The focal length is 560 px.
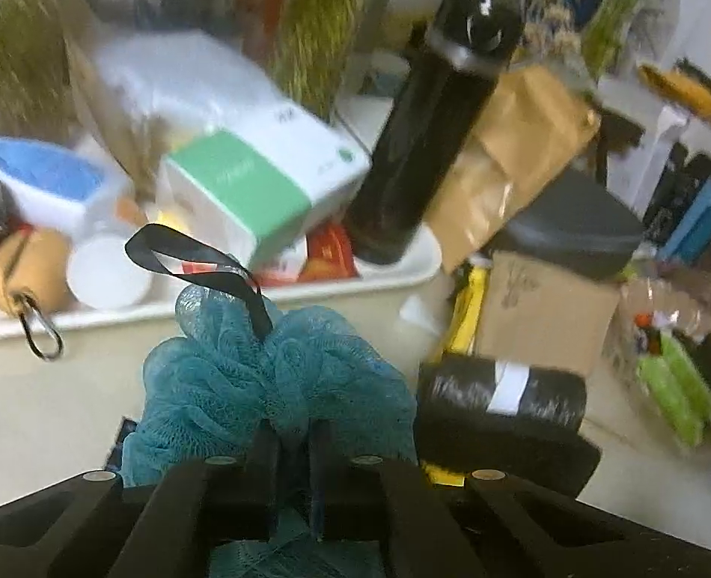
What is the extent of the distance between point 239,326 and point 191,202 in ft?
0.649

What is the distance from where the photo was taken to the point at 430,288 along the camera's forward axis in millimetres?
484

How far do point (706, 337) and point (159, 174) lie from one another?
22.05 inches

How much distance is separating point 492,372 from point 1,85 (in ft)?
1.337

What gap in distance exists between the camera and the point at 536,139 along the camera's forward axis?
465 millimetres

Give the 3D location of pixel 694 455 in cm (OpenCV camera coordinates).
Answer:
(34.3, 16.0, 46.1)

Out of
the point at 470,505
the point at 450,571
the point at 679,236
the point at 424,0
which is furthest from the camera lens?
the point at 424,0

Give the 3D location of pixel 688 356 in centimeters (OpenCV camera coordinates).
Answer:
(36.9, 7.0, 53.0)

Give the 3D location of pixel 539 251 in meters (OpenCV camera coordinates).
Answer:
(0.168, -0.034, 0.489)

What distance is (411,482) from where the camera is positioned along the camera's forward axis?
93mm

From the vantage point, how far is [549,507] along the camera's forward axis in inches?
3.32

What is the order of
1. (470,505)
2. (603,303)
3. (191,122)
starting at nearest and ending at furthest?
(470,505) → (603,303) → (191,122)

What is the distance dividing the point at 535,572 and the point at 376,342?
35.4 cm

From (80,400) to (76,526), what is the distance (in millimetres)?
257

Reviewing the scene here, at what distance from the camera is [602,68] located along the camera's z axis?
69.5 cm

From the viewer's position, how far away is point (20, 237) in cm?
30.7

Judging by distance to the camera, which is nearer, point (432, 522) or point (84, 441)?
point (432, 522)

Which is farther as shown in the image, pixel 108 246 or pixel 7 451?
pixel 108 246

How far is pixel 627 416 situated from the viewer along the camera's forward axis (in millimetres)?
466

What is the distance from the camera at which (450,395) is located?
29.2cm

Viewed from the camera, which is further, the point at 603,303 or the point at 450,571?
the point at 603,303

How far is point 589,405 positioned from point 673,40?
1261 millimetres

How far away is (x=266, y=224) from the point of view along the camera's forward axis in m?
0.339
